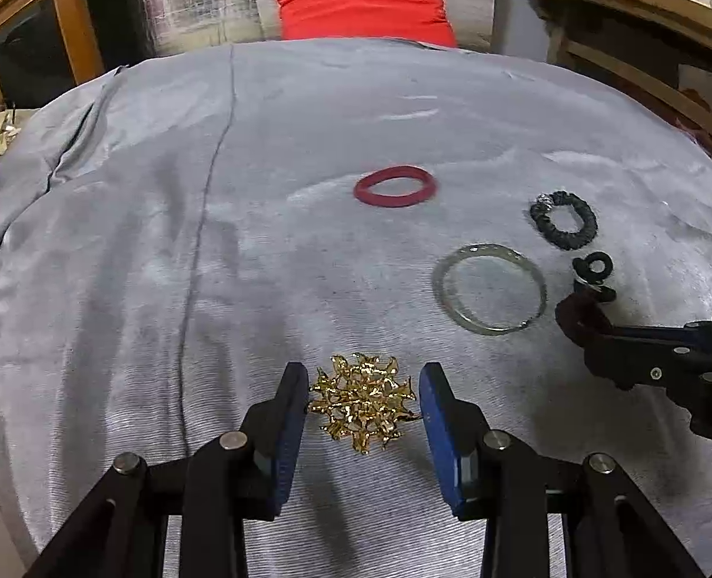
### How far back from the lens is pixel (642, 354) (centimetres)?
11.0 centimetres

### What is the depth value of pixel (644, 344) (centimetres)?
11.0 centimetres

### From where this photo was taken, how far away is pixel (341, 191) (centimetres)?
27.3 centimetres

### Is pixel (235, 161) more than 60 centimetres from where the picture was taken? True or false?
False

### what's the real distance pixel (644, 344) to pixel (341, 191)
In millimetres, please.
229 millimetres

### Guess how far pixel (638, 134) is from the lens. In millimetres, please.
349 millimetres

